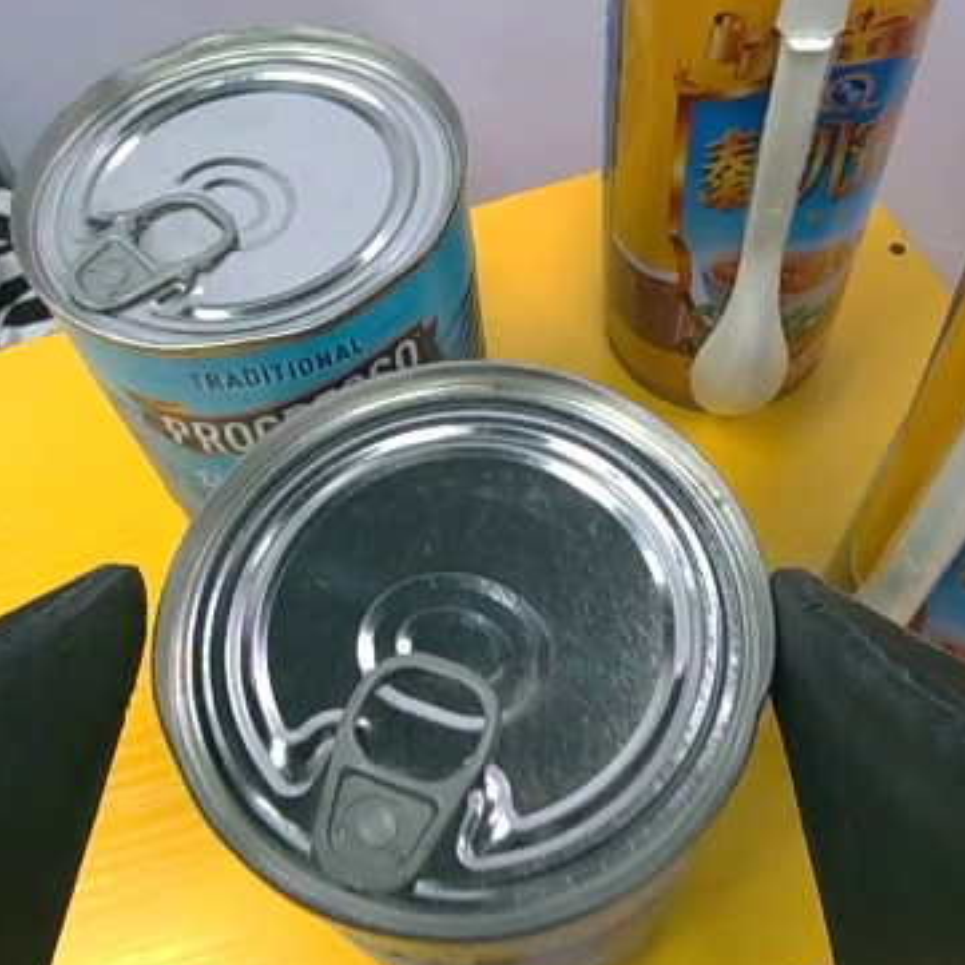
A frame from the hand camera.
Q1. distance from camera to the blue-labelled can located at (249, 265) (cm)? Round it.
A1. 19 centimetres

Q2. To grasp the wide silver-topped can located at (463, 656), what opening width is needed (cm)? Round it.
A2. 8 centimetres

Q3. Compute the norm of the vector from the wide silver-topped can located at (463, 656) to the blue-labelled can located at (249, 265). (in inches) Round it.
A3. 3 inches

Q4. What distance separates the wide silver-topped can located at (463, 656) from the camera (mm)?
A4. 142 millimetres

